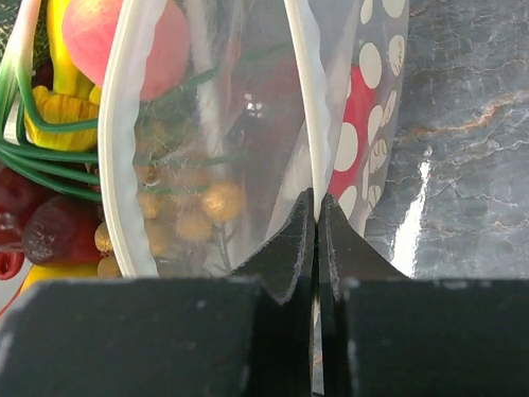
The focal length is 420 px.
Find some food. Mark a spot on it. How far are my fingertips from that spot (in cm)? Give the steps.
Where the fingertips would meet: pixel (318, 202), depth ≈ 14.9 cm
Food: pixel (57, 238), depth ≈ 28.2 cm
Ahead = object depth − fingertip depth = 28.2 − 14.9 = 13.3 cm
Right of the fingertips ≈ -18.1 cm
Down from the fingertips ≈ 4.4 cm
Distance = √(ahead² + right² + down²) = √(13.3² + (-18.1)² + 4.4²) = 22.9 cm
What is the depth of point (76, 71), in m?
0.30
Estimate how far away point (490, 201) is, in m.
0.36
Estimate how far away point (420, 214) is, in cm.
37.6
